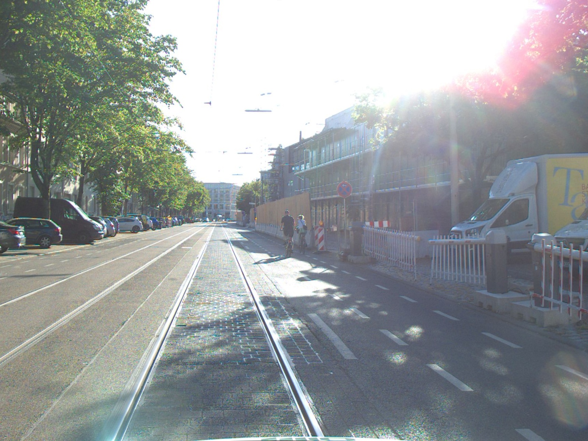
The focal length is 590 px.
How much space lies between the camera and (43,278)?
14.7 meters

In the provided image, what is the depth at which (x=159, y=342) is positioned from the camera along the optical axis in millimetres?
7366

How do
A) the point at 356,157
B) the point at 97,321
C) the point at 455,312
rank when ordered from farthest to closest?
1. the point at 356,157
2. the point at 455,312
3. the point at 97,321

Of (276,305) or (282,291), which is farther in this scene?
(282,291)

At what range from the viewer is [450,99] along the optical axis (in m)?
23.0

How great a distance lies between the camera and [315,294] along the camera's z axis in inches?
481

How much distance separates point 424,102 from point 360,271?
8541mm

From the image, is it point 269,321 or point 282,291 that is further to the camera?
point 282,291

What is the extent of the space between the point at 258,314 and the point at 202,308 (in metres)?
1.09

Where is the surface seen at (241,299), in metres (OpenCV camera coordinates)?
(-0.99, 1.43, 11.26)

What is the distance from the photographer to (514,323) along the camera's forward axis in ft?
31.7

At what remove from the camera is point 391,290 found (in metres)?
13.5

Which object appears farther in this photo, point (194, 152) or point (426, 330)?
point (194, 152)

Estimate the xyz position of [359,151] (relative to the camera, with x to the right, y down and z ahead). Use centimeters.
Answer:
(478, -480, 4323)

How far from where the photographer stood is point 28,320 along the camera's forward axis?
8744 millimetres

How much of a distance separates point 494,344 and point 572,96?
20.0 m

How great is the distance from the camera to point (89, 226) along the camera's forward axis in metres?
35.8

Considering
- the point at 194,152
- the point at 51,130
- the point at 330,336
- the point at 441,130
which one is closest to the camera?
the point at 330,336

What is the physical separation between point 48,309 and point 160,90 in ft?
78.5

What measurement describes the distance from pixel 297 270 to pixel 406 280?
12.3 ft

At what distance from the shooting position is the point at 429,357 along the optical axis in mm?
7053

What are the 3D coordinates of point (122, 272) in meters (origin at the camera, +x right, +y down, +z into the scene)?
(-4.75, 1.38, 16.35)

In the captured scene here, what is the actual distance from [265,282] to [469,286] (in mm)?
4841
